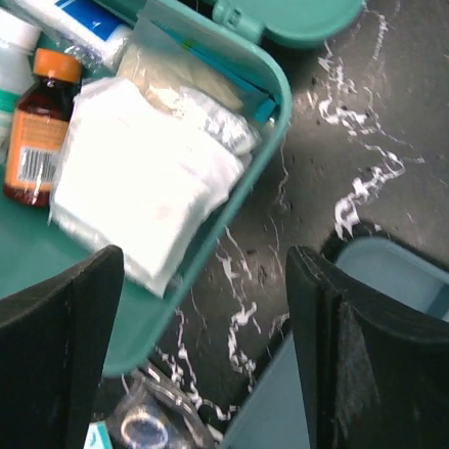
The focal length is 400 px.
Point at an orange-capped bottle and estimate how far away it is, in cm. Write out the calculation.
Location: (44, 110)
Edge pixels: (20, 202), (58, 52)
Size in the image = √((58 - 20)² + (202 - 52)²) = 155 px
Real size ≈ 9.6 cm
Distance = focal length × real size / size in the image = 400 × 9.6 / 155 = 24.8 cm
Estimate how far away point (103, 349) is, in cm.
12.3
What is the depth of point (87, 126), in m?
0.206
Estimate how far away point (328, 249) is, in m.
0.282
